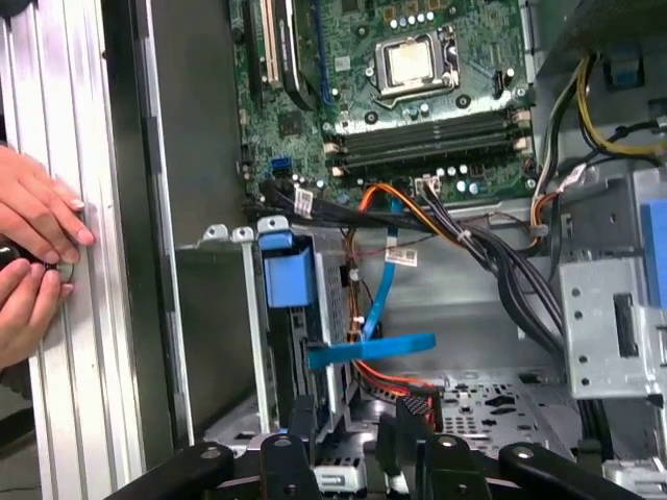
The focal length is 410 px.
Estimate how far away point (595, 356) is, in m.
0.183
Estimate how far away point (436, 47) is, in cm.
33.4
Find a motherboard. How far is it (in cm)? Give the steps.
Position in the image: (403, 93)
Edge pixels: (239, 102), (533, 102)
Apparent size = 533 - 239 = 294 px
Real size ~ 25.0 cm
Distance from the camera = focal length * real size / apparent size = 410 * 25.0 / 294 = 34.9 cm
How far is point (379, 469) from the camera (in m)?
0.199
